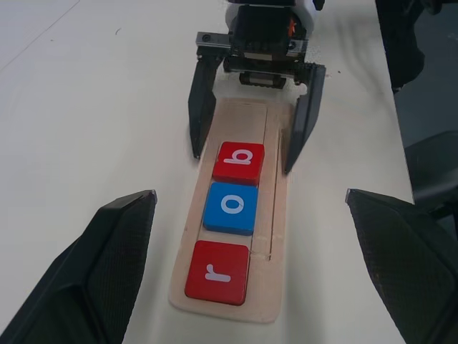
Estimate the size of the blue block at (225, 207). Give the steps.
True size ≈ 3.0 cm
Opposite edges: (206, 205), (255, 211)
Size in the image = √((255 - 206)² + (211 - 205)²) = 49 px
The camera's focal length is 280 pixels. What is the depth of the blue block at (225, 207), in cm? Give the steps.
Depth = focal length · true size / size in the image = 280 · 3.0 / 49 = 17.1 cm
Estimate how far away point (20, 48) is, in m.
0.30
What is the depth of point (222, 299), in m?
0.14
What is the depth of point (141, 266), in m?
0.09
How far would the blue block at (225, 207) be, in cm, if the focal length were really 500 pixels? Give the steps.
Depth = focal length · true size / size in the image = 500 · 3.0 / 49 = 30.6 cm
